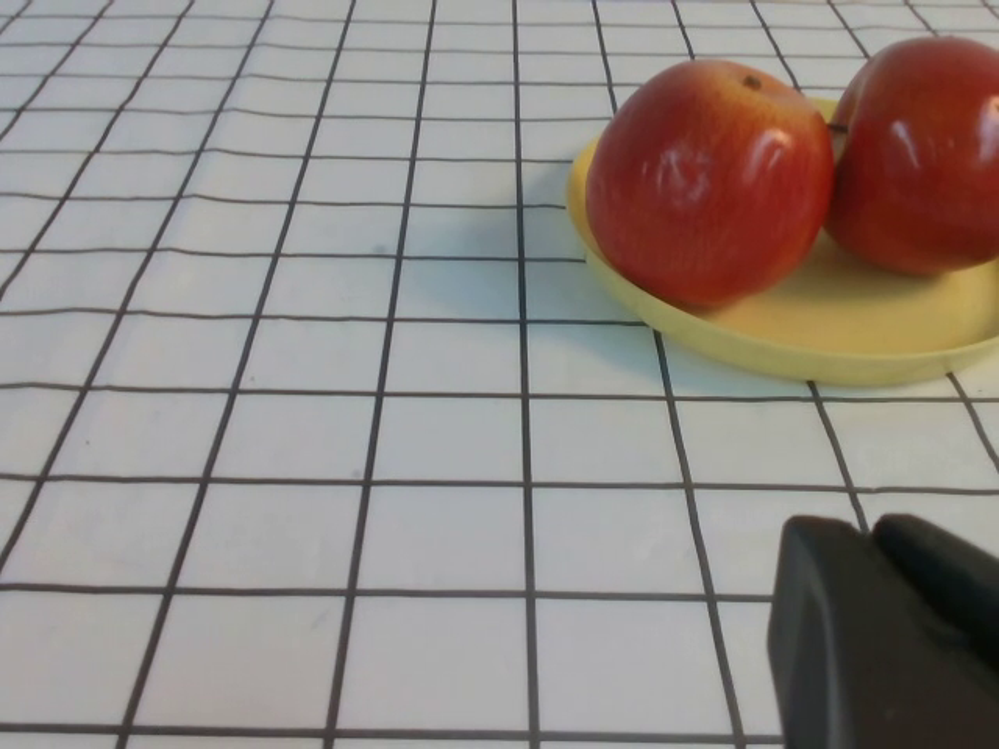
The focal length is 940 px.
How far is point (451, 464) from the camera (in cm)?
29.1
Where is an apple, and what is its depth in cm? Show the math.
Location: (709, 180)
Endpoints: (651, 294), (768, 75)
Size in the image = √((768 - 651)² + (294 - 75)²) = 248 px
Actual size ≈ 8.0 cm
Distance = focal length · actual size / size in the image = 940 · 8.0 / 248 = 30.3 cm
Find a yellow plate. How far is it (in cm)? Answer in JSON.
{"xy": [845, 320], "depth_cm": 34.1}
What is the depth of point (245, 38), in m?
0.534
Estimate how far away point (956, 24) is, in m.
0.552
